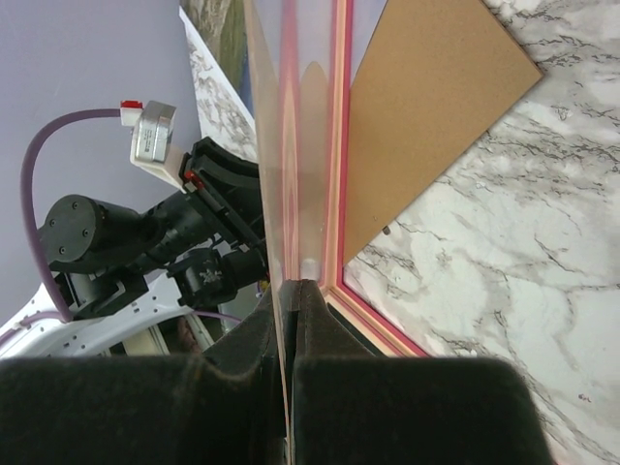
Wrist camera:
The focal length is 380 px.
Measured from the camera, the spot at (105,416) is 3.0 cm away.
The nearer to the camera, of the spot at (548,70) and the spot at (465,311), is the spot at (548,70).
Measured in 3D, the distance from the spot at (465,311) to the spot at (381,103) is 18.4 cm.
